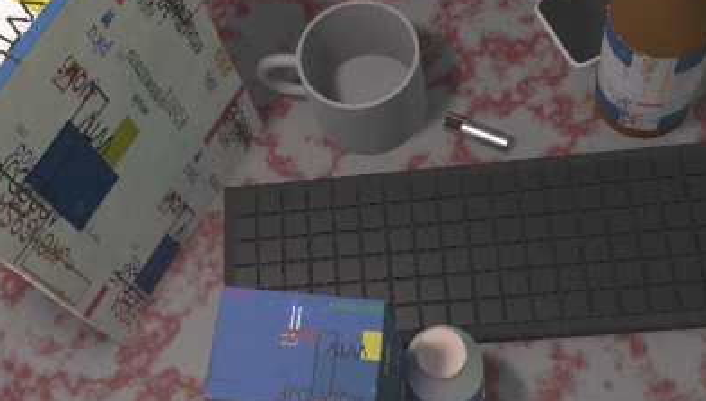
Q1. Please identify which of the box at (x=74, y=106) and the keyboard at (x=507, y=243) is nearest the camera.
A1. box

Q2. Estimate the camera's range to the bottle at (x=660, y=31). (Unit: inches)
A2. 25.9

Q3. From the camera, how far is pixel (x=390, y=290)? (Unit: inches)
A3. 30.2

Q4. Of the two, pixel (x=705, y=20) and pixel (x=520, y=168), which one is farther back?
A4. pixel (x=520, y=168)

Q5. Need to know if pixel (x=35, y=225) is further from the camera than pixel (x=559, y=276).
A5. No

